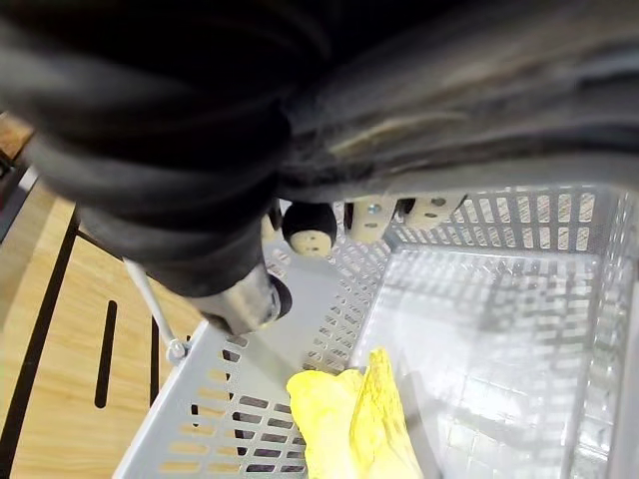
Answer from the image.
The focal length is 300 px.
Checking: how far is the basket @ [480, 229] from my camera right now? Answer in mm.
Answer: 303 millimetres
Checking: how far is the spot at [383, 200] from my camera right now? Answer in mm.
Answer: 85 millimetres
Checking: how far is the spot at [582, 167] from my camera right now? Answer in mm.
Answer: 52 millimetres
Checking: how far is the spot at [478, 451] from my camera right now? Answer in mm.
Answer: 247 millimetres
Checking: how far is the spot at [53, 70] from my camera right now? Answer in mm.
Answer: 40 millimetres
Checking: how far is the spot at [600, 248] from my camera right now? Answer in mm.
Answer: 260 millimetres
